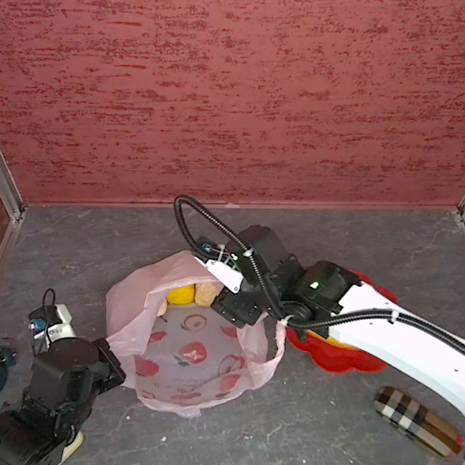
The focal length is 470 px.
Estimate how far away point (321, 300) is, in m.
0.543
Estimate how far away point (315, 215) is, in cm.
123.2
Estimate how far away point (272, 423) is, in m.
0.885
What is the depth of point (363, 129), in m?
1.080
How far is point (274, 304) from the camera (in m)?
0.573
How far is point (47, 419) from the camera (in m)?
0.533
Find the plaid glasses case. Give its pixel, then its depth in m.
(421, 424), 0.845 m
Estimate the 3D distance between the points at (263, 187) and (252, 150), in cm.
12.7
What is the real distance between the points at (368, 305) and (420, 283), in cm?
63.5
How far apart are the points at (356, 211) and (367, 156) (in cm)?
15.8
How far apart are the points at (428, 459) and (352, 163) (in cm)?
67.0
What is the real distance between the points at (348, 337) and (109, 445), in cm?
52.7
